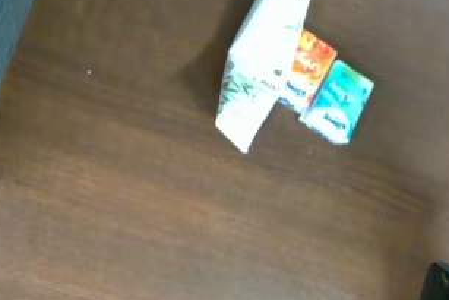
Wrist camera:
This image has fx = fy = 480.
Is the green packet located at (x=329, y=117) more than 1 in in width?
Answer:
Yep
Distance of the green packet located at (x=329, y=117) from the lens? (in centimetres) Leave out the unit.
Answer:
48.7
